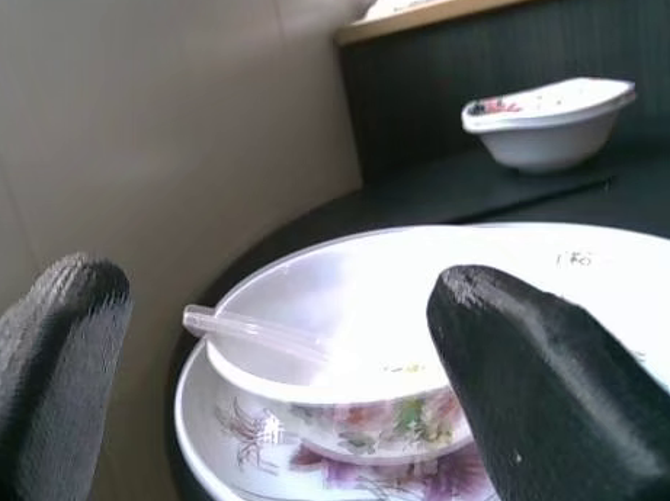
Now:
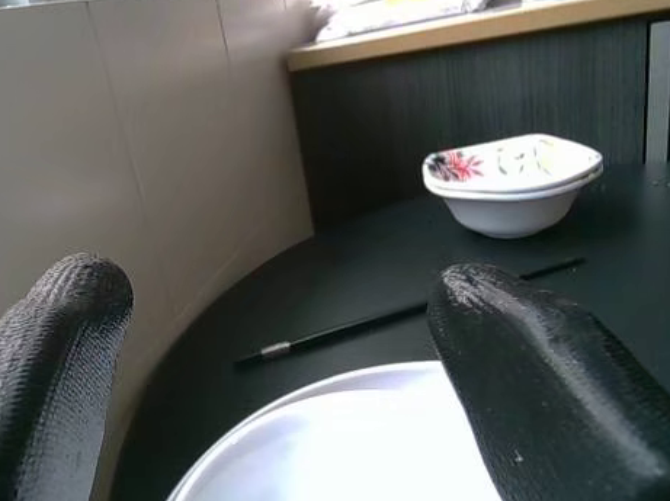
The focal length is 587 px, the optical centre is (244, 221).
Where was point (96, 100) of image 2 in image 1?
[164, 42]
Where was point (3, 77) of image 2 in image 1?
[90, 10]
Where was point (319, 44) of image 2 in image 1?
[367, 19]
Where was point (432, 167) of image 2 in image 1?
[471, 113]
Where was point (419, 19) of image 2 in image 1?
out of view
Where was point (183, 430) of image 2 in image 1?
hidden
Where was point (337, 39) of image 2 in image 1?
[385, 14]
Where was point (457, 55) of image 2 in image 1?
[499, 19]
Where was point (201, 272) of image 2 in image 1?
[257, 209]
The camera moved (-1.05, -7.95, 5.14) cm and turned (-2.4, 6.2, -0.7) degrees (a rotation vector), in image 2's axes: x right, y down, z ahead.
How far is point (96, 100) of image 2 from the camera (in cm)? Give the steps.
In image 1: (164, 42)
Lens distortion: small
With the camera's turn undone = (164, 42) rotated by (2.4, -6.2, 0.7) degrees = (99, 9)
Disparity in y = 9 - 100 = -91 px
Pixels from centre = 9 - 221 = -212 px
Depth = (focal length * move down - pixels from centre * move ahead) / disparity = (587 * (-7.95) - (-212) * 5.14) / (-91) = (-4666.65 - (-1089.68)) / (-91) = -3576.97 / (-91) = 39.3 cm
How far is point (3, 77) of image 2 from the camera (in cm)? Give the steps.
In image 1: (90, 10)
Lens distortion: small
With the camera's turn undone = (90, 10) rotated by (2.4, -6.2, 0.7) degrees = (20, -29)
Disparity in y = -29 - 77 = -106 px
Pixels from centre = -29 - 221 = -250 px
Depth = (focal length * move down - pixels from centre * move ahead) / disparity = (587 * (-7.95) - (-250) * 5.14) / (-106) = (-4666.65 - (-1285)) / (-106) = -3381.65 / (-106) = 31.9 cm
